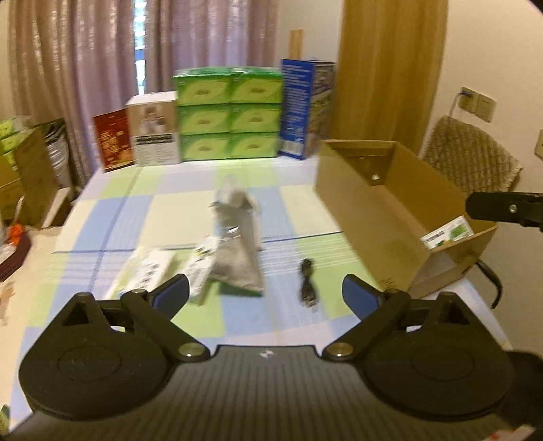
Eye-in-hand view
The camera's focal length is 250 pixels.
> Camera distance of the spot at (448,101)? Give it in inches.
30.3 in.
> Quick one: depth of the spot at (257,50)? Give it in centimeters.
132.9 cm.
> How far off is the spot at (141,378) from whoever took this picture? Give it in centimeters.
4.5 cm.
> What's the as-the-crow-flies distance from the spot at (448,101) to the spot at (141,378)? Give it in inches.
46.4 in.
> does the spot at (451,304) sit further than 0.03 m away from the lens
Yes.
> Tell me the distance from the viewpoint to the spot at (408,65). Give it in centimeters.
72.8 cm.
